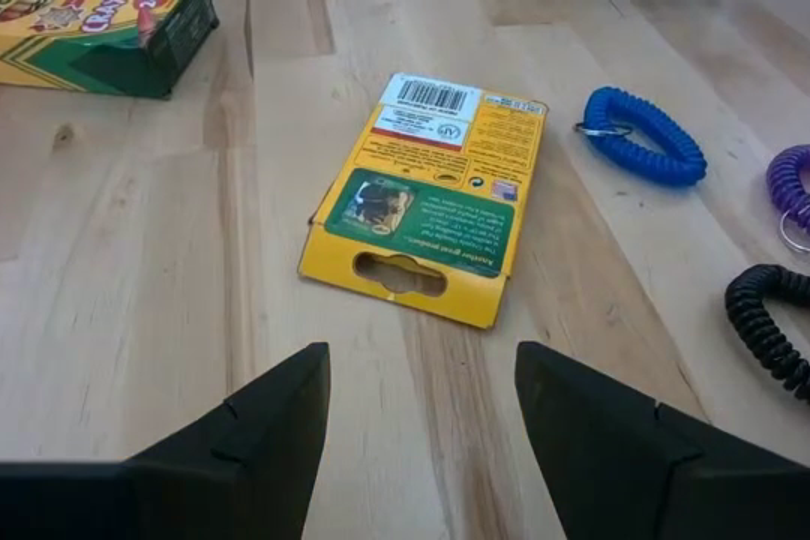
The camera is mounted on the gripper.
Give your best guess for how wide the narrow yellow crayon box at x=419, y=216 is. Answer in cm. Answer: About 6.9 cm, judging by the image.
